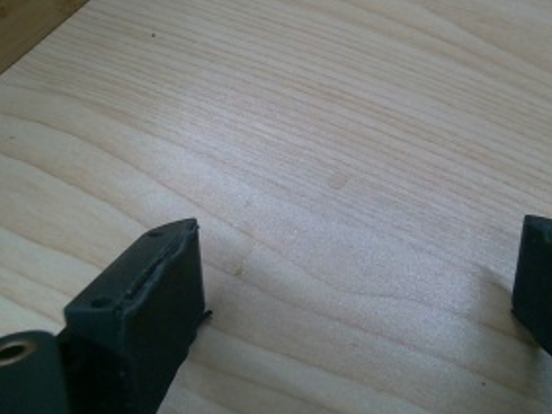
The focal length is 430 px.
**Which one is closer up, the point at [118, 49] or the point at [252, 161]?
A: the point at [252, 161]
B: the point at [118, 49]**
A

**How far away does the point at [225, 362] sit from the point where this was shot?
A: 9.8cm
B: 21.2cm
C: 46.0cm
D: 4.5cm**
A

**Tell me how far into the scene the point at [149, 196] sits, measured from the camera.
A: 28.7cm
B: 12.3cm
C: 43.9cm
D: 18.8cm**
B

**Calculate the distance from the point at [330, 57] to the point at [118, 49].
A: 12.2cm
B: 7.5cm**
B

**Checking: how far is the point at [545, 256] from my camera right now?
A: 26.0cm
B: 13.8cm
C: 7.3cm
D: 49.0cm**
C

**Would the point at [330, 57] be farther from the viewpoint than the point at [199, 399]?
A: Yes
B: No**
A

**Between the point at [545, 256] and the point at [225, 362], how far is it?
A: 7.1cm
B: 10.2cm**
A

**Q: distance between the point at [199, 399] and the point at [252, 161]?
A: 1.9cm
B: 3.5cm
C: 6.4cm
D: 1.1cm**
C

